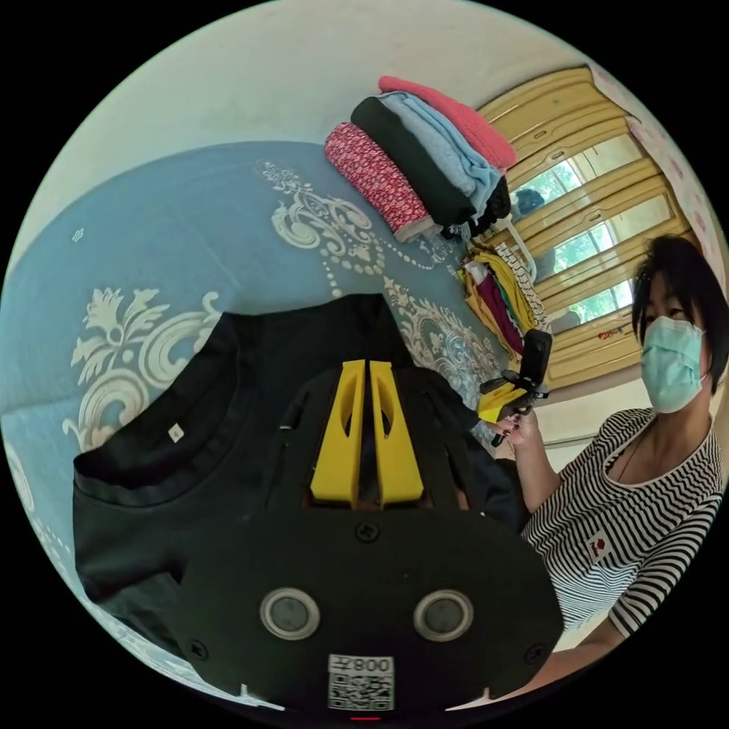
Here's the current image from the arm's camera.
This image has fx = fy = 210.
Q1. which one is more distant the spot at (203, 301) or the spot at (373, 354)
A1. spot at (373, 354)

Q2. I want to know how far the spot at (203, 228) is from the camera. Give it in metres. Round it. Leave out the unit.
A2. 0.20

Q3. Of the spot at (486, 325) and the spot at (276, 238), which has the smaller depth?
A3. spot at (276, 238)

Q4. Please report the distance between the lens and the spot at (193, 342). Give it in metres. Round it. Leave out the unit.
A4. 0.18

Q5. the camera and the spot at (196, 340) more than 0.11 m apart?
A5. Yes.

